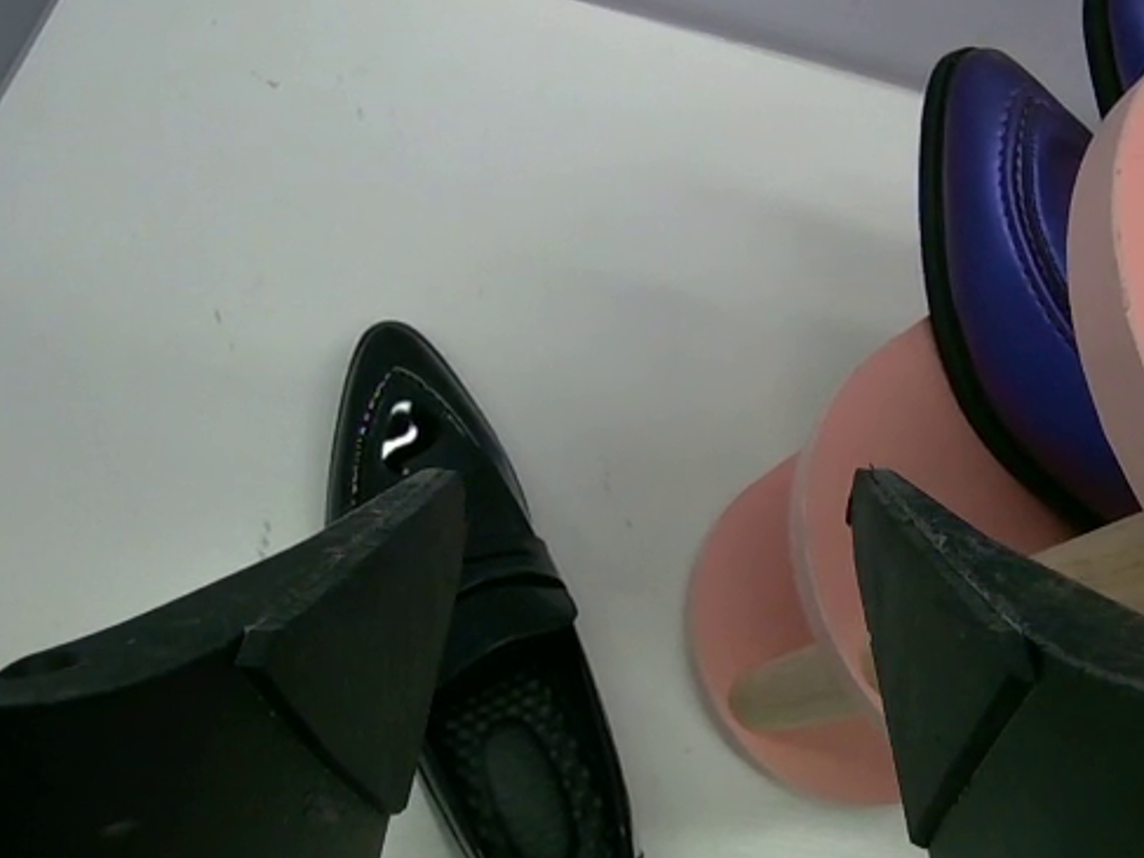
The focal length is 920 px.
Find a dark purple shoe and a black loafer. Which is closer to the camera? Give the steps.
Dark purple shoe: at (1001, 146), depth: about 33.2 cm
Black loafer: at (522, 772), depth: about 38.9 cm
Comparison: 33.2 < 38.9
Closer: dark purple shoe
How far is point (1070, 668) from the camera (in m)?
0.07
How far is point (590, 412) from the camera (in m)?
0.51
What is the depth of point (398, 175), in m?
0.54
